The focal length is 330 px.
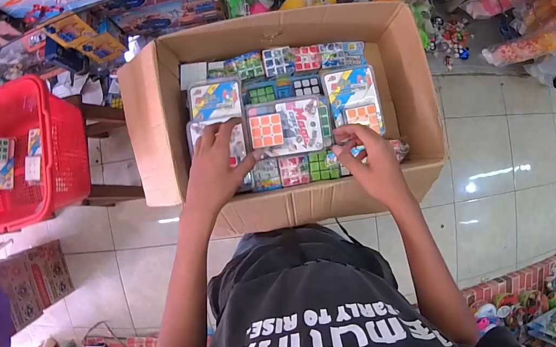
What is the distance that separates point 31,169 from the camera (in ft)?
2.144

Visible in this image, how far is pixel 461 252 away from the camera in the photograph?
1394mm

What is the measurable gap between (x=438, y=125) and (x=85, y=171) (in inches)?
29.89

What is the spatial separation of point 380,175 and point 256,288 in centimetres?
22.0

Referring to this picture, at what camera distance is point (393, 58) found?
25.80 inches

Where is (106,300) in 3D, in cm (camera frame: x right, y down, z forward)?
(-85.5, 61.3, 140.0)

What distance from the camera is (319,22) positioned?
1.890 feet

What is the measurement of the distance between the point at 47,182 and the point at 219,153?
0.348 m

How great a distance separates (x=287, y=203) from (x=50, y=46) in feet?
2.361

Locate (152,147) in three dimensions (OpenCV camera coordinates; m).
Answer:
(-0.224, -0.048, 0.564)

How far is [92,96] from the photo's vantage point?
3.979 ft

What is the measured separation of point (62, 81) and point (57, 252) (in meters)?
0.811

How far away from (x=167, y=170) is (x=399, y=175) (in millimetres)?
370

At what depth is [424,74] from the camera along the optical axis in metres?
0.533

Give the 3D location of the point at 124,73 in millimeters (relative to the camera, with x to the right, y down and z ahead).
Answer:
(-304, -199, 587)

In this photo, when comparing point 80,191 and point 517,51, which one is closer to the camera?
point 80,191

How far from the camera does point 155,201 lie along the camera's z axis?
0.603m

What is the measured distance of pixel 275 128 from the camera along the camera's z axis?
0.556 m

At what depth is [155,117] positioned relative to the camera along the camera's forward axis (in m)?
0.535
